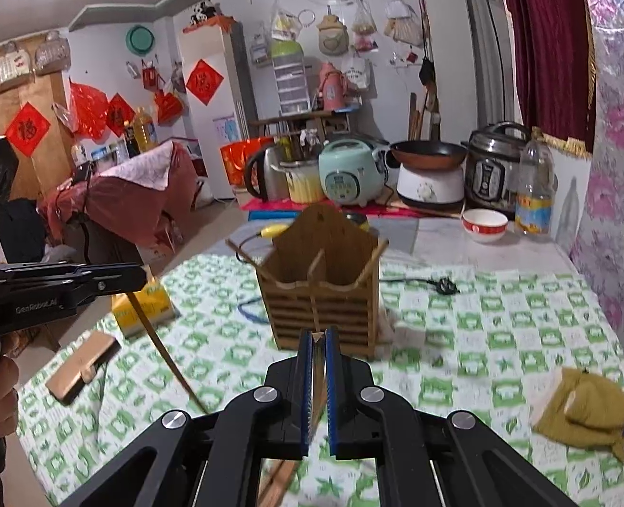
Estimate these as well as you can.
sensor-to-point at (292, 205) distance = 1094 mm
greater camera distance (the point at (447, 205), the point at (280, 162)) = the point at (280, 162)
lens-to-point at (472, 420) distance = 61 mm
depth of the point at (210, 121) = 2358 mm
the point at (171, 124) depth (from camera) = 2703 mm
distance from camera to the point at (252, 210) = 1134 mm
